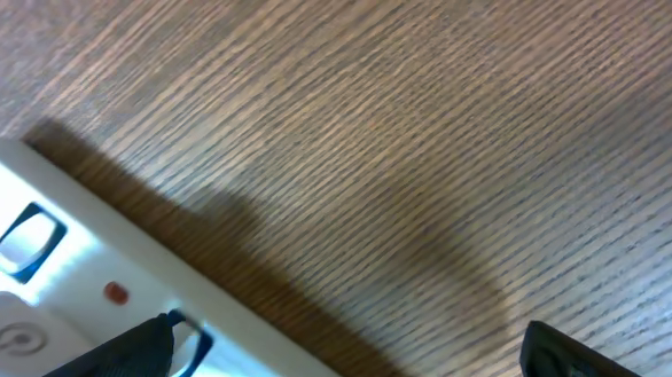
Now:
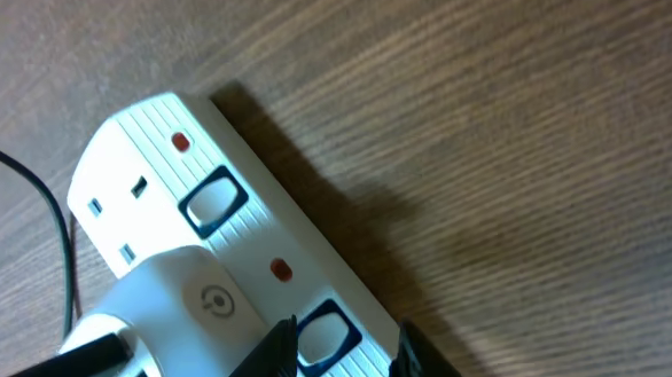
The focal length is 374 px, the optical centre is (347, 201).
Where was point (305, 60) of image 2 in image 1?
[127, 90]
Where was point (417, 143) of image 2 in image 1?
[254, 155]
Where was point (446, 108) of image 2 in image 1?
[273, 116]
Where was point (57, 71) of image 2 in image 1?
out of view
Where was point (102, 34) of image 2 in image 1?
out of view
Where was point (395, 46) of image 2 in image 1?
[212, 63]
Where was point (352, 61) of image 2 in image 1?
[175, 84]
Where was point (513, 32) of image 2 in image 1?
[317, 34]
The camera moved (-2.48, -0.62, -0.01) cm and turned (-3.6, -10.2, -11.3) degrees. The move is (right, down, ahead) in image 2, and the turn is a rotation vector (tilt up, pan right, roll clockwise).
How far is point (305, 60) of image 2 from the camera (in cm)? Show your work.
Match in image 1: (127, 90)
Lens distortion: small
Corrected for the turn = (127, 90) rotated by (3.6, 10.2, 11.3) degrees = (231, 41)
Parallax in x = 231 - 305 = -74 px
Pixels from centre = 231 - 347 = -116 px
Depth = (focal length · move right - pixels from centre · move ahead) / parallax = (374 · (-2.48) - (-116) · (-0.01)) / (-74) = (-927.52 - 1.16) / (-74) = -928.68 / (-74) = 12.5 cm
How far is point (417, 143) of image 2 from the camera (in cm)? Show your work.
Match in image 1: (254, 155)
Lens distortion: small
Corrected for the turn = (254, 155) rotated by (3.6, 10.2, 11.3) degrees = (334, 122)
Parallax in x = 334 - 417 = -83 px
Pixels from centre = 334 - 347 = -13 px
Depth = (focal length · move right - pixels from centre · move ahead) / parallax = (374 · (-2.48) - (-13) · (-0.01)) / (-83) = (-927.52 - 0.13) / (-83) = -927.65 / (-83) = 11.2 cm
